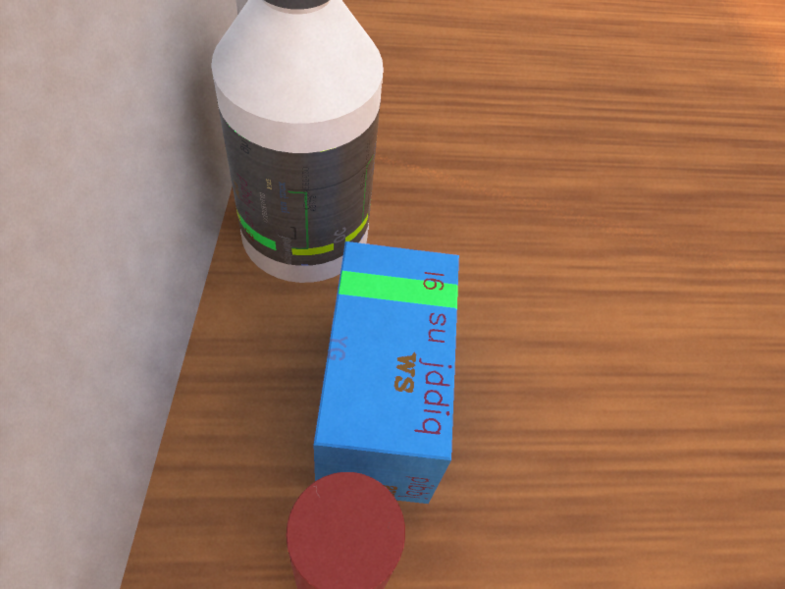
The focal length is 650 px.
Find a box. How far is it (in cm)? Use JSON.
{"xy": [391, 370], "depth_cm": 23.9}
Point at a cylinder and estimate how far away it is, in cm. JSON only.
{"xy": [344, 533], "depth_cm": 19.3}
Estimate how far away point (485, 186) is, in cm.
37.1
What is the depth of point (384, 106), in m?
0.40
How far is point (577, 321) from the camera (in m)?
0.33
